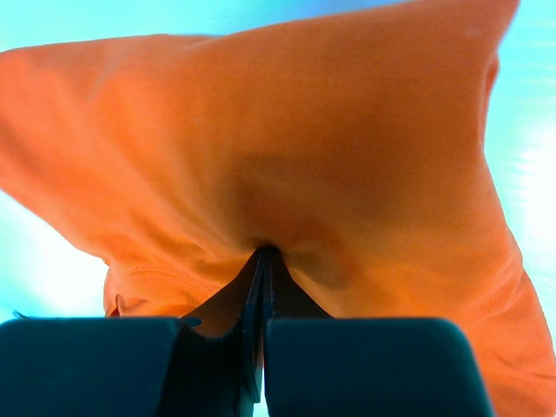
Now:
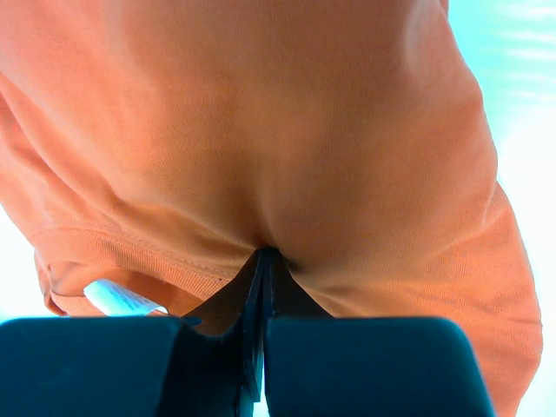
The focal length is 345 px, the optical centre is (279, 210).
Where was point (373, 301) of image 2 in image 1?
hidden
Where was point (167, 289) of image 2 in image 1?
hidden
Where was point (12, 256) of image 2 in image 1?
[71, 266]
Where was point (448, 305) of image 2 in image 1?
hidden
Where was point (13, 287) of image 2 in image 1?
[68, 290]
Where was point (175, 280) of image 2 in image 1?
hidden
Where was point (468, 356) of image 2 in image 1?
on the gripper
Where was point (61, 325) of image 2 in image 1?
on the gripper
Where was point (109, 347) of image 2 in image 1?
on the gripper
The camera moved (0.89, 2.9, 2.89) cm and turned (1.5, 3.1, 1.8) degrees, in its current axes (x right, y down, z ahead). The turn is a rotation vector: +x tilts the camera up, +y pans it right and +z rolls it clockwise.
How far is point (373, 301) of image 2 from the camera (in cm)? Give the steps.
In image 1: hidden, so can't triangulate
Estimated depth ≈ 13.5 cm
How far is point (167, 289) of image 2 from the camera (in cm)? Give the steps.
In image 1: hidden, so can't triangulate
Estimated depth ≈ 17.0 cm
